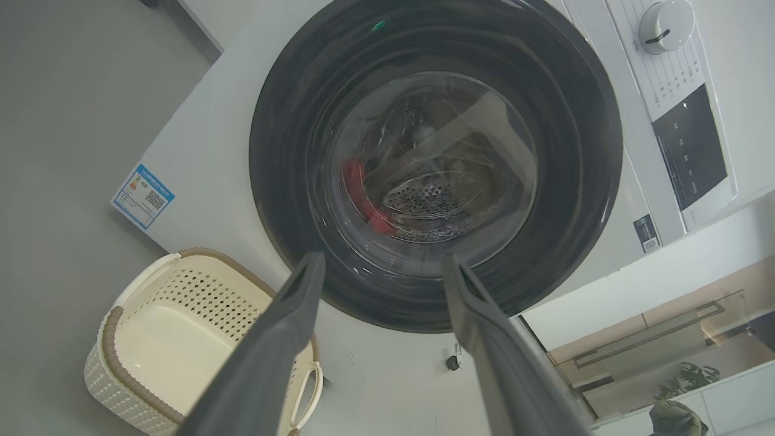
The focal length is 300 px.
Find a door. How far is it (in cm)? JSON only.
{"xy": [285, 152], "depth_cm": 35.3}
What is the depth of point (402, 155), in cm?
42.2
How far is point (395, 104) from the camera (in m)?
0.38
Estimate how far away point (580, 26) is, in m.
0.30
